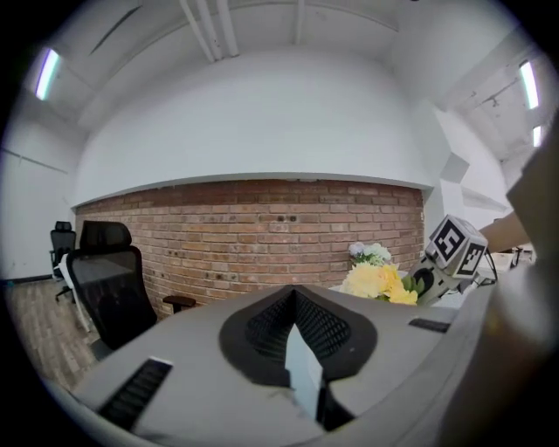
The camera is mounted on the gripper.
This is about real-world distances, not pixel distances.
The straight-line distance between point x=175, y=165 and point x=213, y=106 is 46 cm.
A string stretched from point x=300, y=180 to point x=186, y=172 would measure 67 cm.
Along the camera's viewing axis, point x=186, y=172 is 62 cm out.
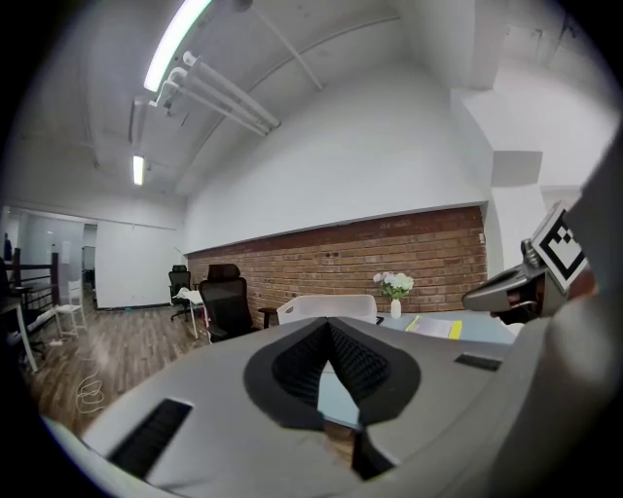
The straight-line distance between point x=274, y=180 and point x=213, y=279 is 113 cm.
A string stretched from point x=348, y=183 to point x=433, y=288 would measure 90 cm.
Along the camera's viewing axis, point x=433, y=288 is 77 cm out.
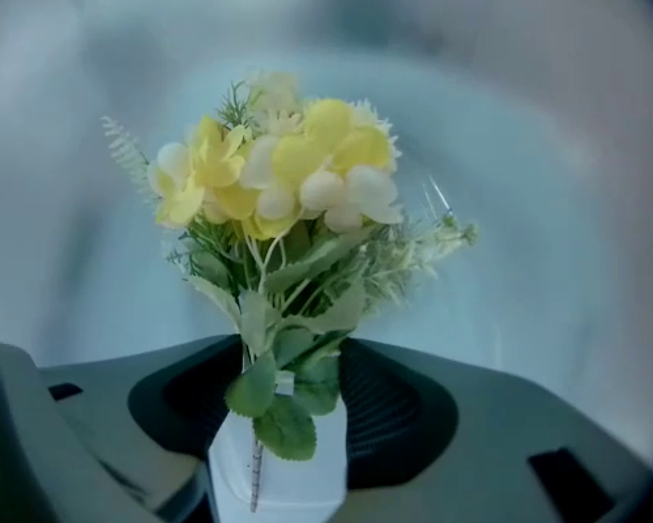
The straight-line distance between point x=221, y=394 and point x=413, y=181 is 21 cm.
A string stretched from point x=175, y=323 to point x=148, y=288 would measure 4 cm.
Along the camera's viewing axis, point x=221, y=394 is 7 cm out.
